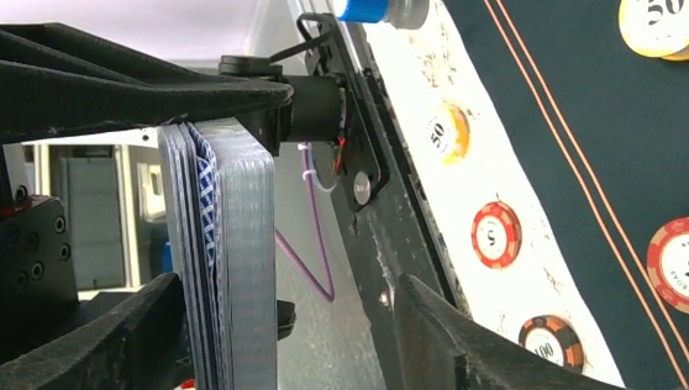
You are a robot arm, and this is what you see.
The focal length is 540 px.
Prompt: What depth does the camera see the point at (99, 29) at? A rough figure will do.
Response: The camera is 707 millimetres from the point at (99, 29).

Prompt: I want to know how far the point at (419, 147) is from the camera. A rough figure will do.
Response: 417 millimetres from the camera.

Prompt: How far away from the viewer does the point at (583, 11) sit? A rough figure will do.
Response: Somewhere near 276 millimetres.

Prompt: What is the depth value of the point at (445, 11)? A rough figure will do.
Response: The point at (445, 11) sits about 378 millimetres away.

